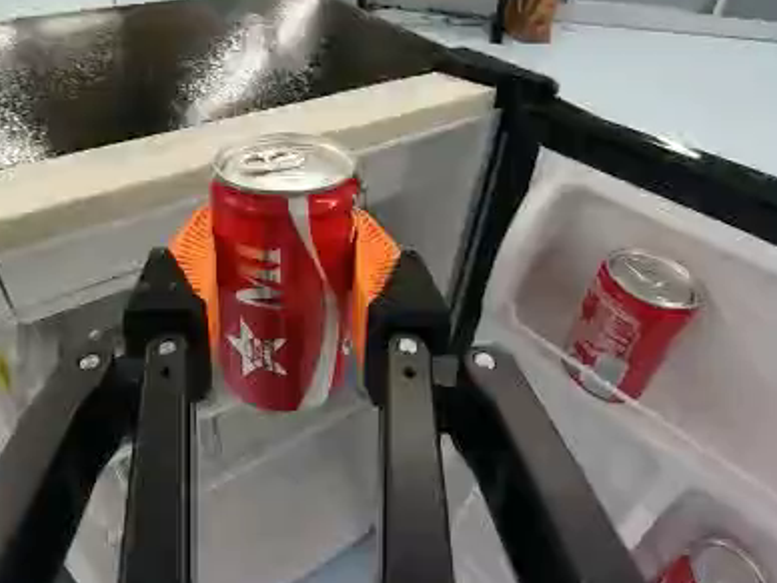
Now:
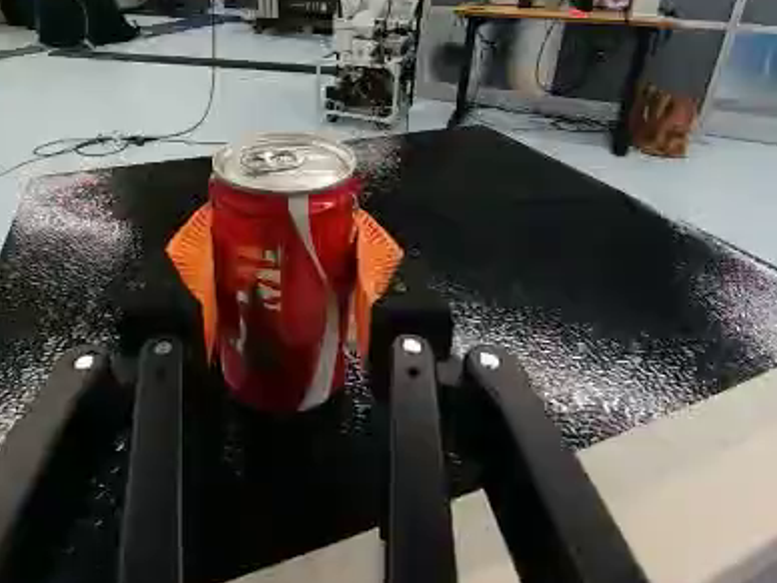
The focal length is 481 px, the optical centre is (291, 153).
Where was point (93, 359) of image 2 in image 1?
on the gripper
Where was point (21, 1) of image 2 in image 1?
out of view
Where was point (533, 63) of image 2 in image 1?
out of view
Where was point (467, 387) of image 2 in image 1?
on the gripper
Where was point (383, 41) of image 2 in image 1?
out of view
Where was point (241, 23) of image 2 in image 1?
out of view
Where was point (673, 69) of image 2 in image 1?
out of view
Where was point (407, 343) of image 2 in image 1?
on the gripper
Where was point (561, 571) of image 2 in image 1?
on the gripper
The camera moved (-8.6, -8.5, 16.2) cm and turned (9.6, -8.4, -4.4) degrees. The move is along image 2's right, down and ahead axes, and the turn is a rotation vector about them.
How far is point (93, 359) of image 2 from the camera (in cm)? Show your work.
Match in image 1: it moves with the camera, so can't triangulate
Estimated depth ~ 12.4 cm
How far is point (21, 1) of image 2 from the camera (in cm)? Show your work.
Match in image 1: out of view, so can't triangulate
Estimated depth ~ 634.9 cm
